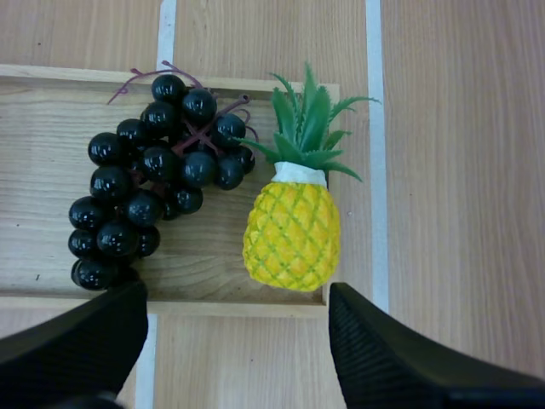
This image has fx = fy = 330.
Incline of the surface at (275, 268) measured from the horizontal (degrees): 28
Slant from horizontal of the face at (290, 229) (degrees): 11
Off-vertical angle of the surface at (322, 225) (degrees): 67
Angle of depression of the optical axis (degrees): 82
